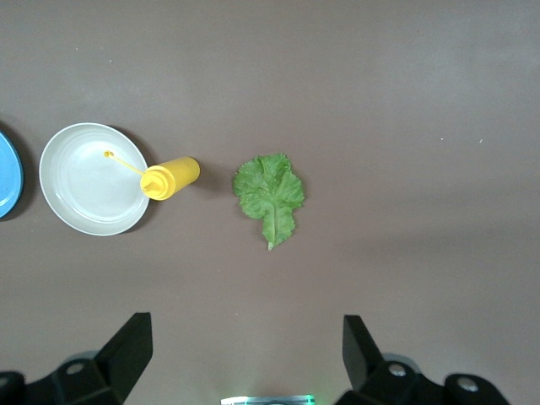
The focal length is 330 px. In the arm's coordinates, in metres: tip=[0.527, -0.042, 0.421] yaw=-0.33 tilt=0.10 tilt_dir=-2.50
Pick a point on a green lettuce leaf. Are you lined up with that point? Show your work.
Green lettuce leaf: pixel (268, 190)
Spot straight below the gripper: (276, 192)
Gap right in the image ≈ -0.014 m
Gap up in the image ≈ 0.004 m
Image right, in the arm's axes = (cos(yaw), sin(yaw)) = (cos(-0.33), sin(-0.33)) = (0.946, -0.324)
Image up, in the arm's axes = (-sin(yaw), cos(yaw)) = (0.324, 0.946)
Move = gap right × image right + gap up × image up = -0.014 × (0.946, -0.324) + 0.004 × (0.324, 0.946) = (-0.012, 0.008) m
New position = tip + move = (0.527, -0.042) + (-0.012, 0.008) = (0.515, -0.034) m
Length of the move = √((-0.012)² + 0.008²) = 0.014 m
Lined up (within 0.02 m)? 0.014 < 0.02, so yes
